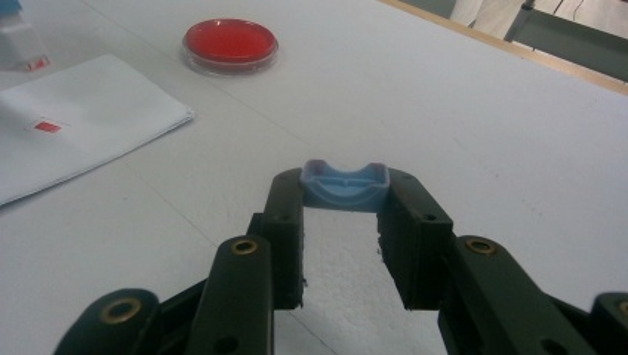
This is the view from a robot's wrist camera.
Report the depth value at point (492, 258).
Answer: 6.5 centimetres
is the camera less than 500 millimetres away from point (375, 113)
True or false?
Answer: true
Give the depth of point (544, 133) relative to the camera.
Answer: 26.2 centimetres
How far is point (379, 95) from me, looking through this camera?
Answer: 26.8 centimetres
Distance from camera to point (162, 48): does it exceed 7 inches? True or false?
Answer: true
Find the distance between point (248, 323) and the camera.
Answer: 4.9 centimetres
